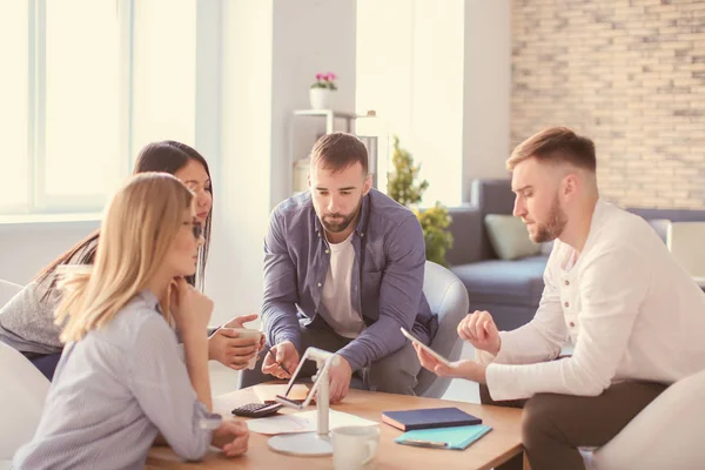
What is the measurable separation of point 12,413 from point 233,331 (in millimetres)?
584

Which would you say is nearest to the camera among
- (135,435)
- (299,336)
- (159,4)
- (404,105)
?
(135,435)

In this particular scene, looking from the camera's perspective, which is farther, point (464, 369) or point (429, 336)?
point (429, 336)

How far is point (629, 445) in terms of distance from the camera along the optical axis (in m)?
2.15

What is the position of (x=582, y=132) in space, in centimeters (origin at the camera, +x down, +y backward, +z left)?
(-97, -888, -217)

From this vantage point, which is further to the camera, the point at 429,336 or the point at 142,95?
the point at 142,95

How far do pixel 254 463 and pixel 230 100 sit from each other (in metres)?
4.00

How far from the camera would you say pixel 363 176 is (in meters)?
3.11

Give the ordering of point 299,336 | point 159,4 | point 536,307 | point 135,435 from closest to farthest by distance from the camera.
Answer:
1. point 135,435
2. point 299,336
3. point 159,4
4. point 536,307

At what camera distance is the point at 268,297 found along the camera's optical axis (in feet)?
10.8

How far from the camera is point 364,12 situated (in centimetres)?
798

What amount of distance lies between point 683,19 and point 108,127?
219 inches

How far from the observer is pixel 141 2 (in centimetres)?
557

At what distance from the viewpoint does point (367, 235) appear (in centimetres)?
323

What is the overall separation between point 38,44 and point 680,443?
3.97 m

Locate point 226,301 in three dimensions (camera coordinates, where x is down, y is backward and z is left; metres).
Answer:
(0.41, -5.83, 0.79)

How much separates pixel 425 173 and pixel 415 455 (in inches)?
258

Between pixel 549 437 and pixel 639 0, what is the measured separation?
24.3 feet

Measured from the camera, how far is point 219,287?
5805 mm

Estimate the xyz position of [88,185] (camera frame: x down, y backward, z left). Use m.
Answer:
(-0.28, -5.34, 1.50)

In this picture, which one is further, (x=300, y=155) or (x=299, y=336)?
(x=300, y=155)

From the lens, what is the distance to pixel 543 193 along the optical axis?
2.39 metres

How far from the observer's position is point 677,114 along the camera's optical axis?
28.1 ft
